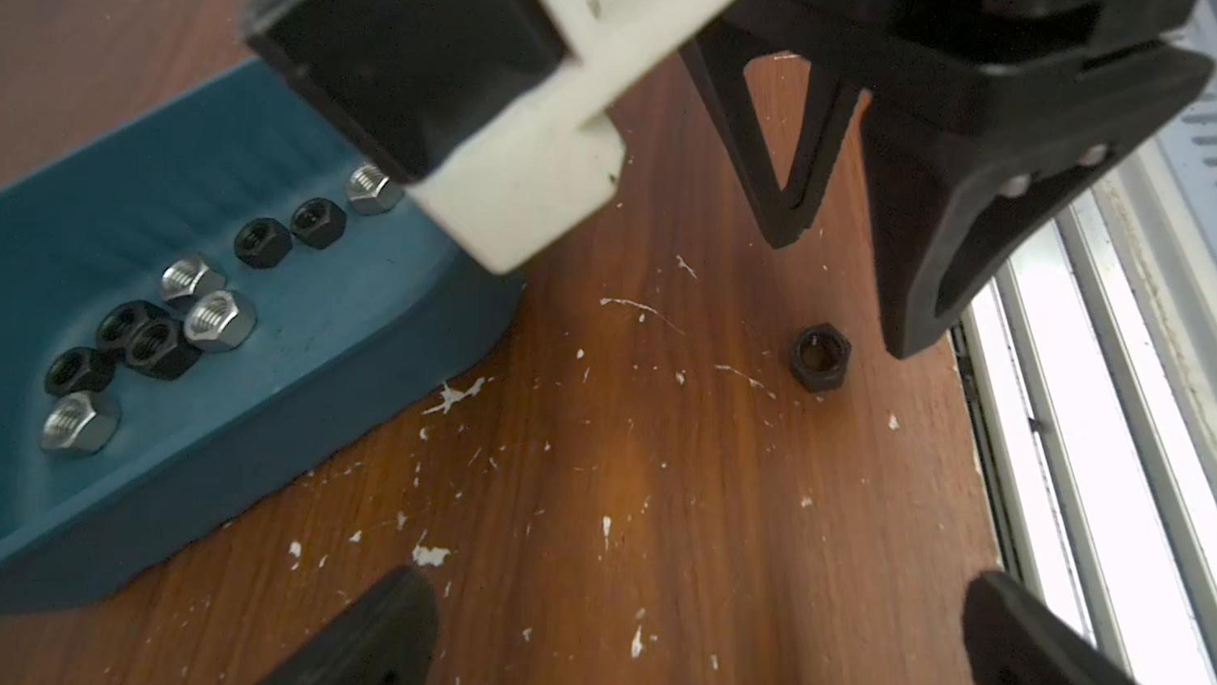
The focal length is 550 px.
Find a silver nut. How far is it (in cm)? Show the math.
Location: (218, 325)
Opposite edges: (195, 305), (246, 339)
Size in pixels = √((246 - 195)² + (339 - 305)²) = 61 px
Physical size ≈ 2.7 cm
Depth = focal length · physical size / size in pixels = 550 · 2.7 / 61 = 24.3 cm
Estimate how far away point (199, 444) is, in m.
0.161
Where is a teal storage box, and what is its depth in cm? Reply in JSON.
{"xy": [305, 370], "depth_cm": 16.7}
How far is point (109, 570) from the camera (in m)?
0.190
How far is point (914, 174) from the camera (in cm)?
10.1
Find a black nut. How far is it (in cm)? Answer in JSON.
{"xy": [817, 360], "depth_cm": 20.9}
